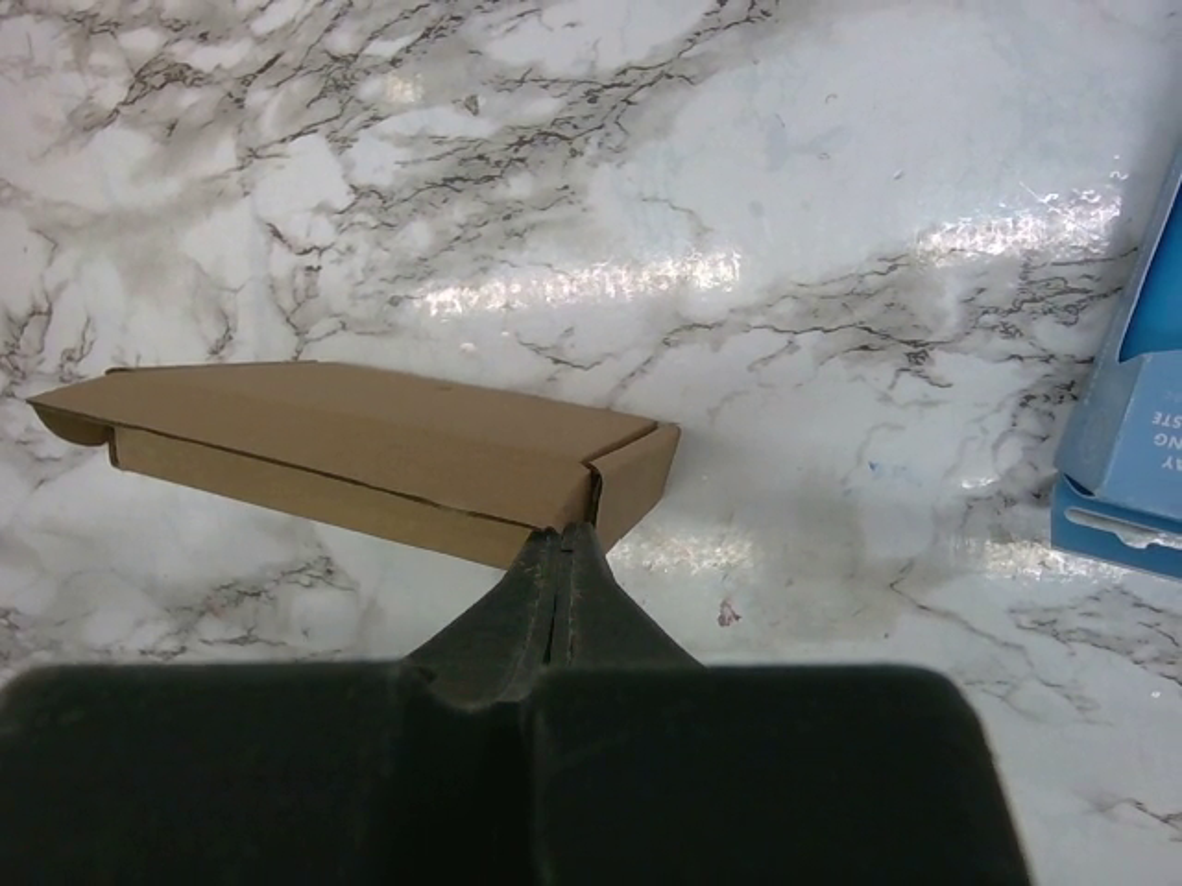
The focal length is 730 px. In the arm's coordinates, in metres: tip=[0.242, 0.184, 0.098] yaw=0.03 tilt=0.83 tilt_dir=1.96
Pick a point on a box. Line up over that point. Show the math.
Box: pixel (440, 466)
Going straight down, the gripper lands at: (631, 505)
Offset right in the picture ≈ -0.036 m
Offset up in the picture ≈ 0.013 m
Picture right, in the arm's axes = (cos(yaw), sin(yaw)) = (cos(0.03), sin(0.03)) = (1.000, 0.030)
Picture up, in the arm's axes = (-sin(yaw), cos(yaw)) = (-0.030, 1.000)
Move = offset right × picture right + offset up × picture up = -0.036 × (1.000, 0.030) + 0.013 × (-0.030, 1.000) = (-0.036, 0.012) m
Goal = tip + move = (0.242, 0.184) + (-0.036, 0.012) = (0.206, 0.196) m
Length of the move = √((-0.036)² + 0.012²) = 0.038 m
Lined up before moving (within 0.02 m)? 0.038 ≥ 0.02, so no
